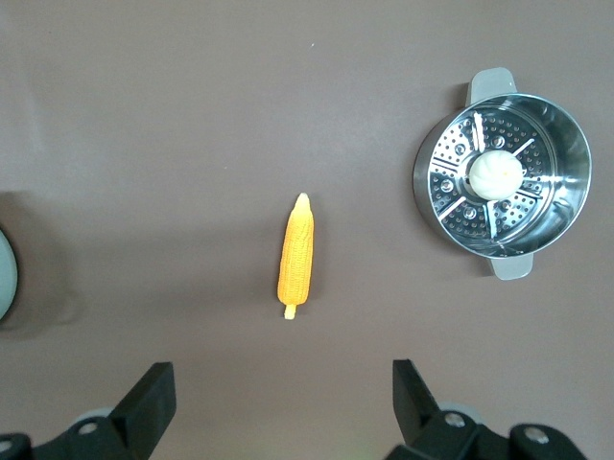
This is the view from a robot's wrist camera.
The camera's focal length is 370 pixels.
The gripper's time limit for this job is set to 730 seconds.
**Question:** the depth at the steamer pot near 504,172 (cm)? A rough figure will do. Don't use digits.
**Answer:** Fifty-six centimetres

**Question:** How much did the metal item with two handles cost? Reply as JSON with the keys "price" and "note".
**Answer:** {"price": null, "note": "The price can't be told from the photo."}

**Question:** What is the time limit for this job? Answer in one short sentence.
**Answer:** The time limit is 730 seconds.

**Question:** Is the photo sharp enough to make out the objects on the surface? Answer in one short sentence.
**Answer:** Yes, the objects on the surface are clear and in focus.

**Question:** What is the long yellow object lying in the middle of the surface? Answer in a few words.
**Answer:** A corn cob, possibly a toy

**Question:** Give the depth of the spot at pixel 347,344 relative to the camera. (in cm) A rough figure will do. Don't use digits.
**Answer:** Sixty-five centimetres

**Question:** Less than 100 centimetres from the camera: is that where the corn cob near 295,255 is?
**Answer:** Yep

